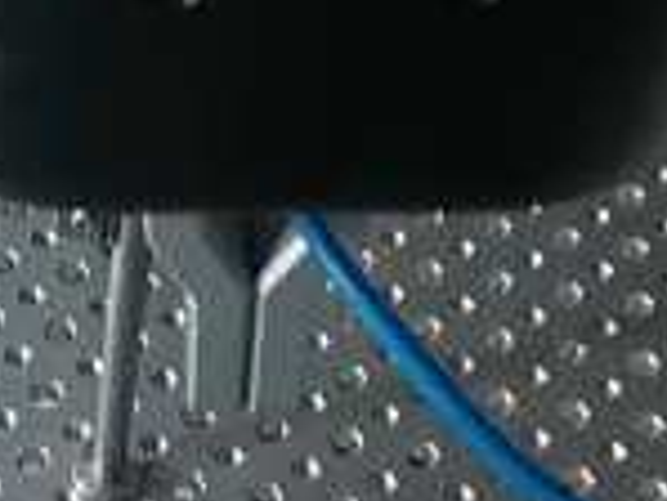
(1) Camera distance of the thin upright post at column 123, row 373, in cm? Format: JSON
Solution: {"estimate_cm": 29.8}
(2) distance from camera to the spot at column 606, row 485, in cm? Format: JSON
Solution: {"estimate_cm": 36.7}
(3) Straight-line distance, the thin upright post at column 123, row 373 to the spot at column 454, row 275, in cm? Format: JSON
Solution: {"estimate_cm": 13.1}
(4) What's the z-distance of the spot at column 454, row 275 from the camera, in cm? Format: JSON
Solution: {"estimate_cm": 39.9}
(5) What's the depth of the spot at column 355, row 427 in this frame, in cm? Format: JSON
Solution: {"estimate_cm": 36.3}
